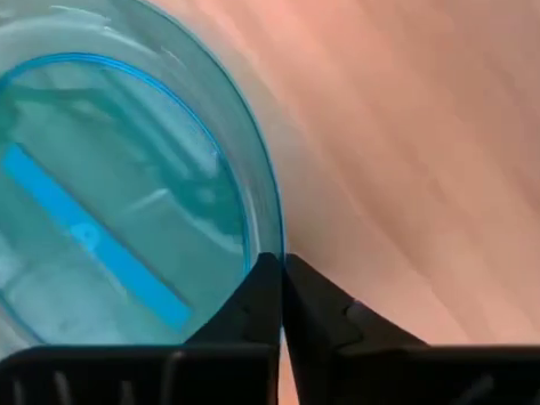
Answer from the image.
Give me the range from the camera to pixel <105, 340>.
Around 0.142 m.
How far back from the lens is pixel <61, 81>?
Its depth is about 0.119 m.
At what distance from the camera does pixel <3, 189> appear?
Depth: 0.134 m.
I need the actual distance from pixel <445, 329> to pixel <354, 177>, not the on-screen one.
Close to 0.053 m.
what is distance of pixel <339, 22> to the camera
Roughly 0.097 m from the viewpoint.
What's the 3D distance pixel <105, 340> to pixel <3, 189>?
Just about 0.070 m.
